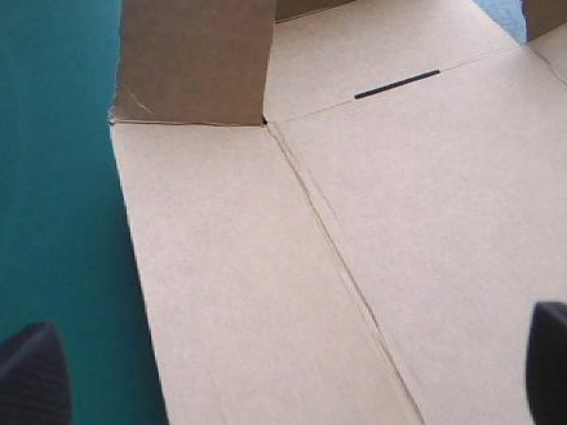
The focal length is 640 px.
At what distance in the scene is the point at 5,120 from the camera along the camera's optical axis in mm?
445

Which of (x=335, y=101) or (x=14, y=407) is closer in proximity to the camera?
(x=14, y=407)

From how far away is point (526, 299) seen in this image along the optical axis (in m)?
0.295

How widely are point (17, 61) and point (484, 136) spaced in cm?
35.4

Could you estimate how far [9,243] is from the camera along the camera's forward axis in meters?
0.365

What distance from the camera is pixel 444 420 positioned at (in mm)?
261

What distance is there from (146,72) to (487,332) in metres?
0.226

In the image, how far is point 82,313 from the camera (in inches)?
12.77

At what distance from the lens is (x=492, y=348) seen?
281 millimetres

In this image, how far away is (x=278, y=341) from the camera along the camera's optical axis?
0.950 feet

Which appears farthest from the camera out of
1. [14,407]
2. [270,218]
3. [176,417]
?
[270,218]

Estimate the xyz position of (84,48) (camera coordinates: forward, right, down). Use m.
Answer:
(0.496, -0.155, -0.128)

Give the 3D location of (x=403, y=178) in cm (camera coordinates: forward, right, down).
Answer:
(35.6, 6.7, -1.9)

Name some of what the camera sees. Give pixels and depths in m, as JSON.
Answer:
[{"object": "board", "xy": [460, 211], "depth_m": 0.335}]

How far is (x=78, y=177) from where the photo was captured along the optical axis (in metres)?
0.395

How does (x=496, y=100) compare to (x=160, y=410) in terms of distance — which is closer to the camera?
(x=160, y=410)

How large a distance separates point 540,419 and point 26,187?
0.349 meters

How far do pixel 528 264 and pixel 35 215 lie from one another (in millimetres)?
273
